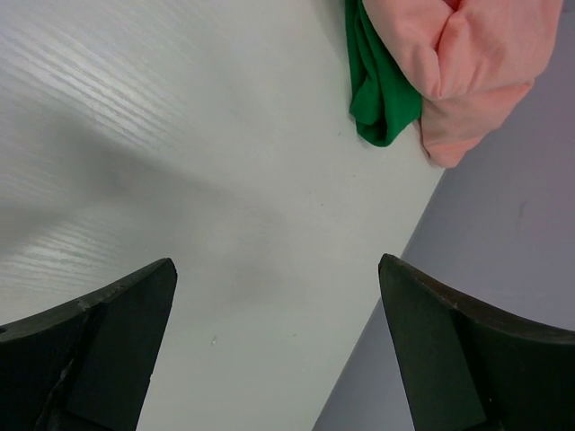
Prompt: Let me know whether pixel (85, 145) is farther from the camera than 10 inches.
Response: No

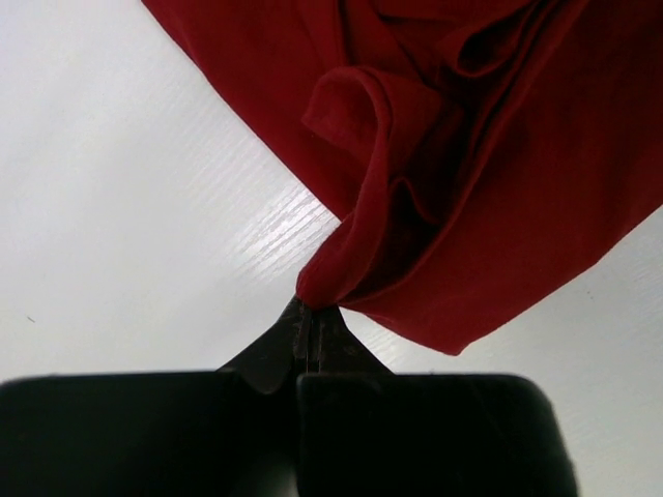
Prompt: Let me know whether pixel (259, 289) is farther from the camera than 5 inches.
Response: Yes

